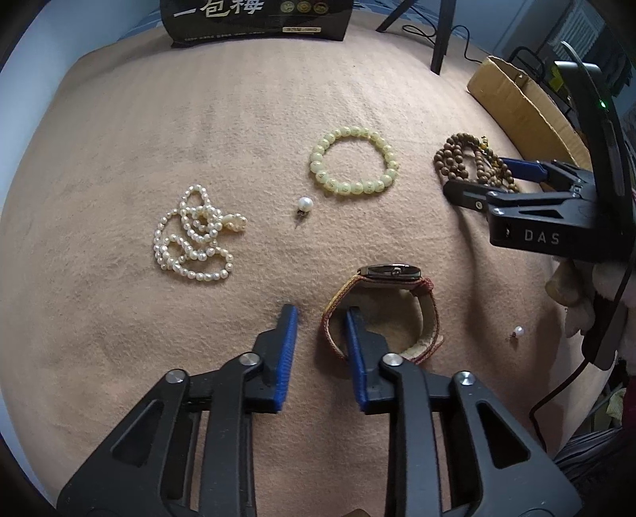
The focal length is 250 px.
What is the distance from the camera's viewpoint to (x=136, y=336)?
102 millimetres

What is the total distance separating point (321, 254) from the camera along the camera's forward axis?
13.1 centimetres

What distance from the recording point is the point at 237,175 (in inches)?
5.50

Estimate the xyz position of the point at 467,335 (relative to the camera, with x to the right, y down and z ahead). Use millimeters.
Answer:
(93, 53, 127)

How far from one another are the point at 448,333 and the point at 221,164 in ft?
0.574

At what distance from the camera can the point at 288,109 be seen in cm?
16.4

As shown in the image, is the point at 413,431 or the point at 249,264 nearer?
the point at 413,431

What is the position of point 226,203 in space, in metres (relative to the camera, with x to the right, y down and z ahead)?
(-0.053, -0.028, 0.133)

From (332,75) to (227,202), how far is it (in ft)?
0.533

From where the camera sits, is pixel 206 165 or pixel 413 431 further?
pixel 206 165

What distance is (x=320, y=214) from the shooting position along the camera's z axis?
139 mm

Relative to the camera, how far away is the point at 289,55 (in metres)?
0.196

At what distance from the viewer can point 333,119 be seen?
0.166 m

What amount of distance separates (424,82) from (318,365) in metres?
0.296

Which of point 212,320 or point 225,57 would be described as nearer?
point 212,320

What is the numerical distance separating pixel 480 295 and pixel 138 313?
21.1 centimetres

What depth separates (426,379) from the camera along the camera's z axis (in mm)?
68

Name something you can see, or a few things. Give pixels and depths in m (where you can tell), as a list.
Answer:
- pearl necklace (192, 235)
- loose pearl stud (305, 204): 0.135 m
- pale green bead bracelet (318, 163)
- tan cloth (198, 119): 0.151 m
- watch (392, 271): 0.111 m
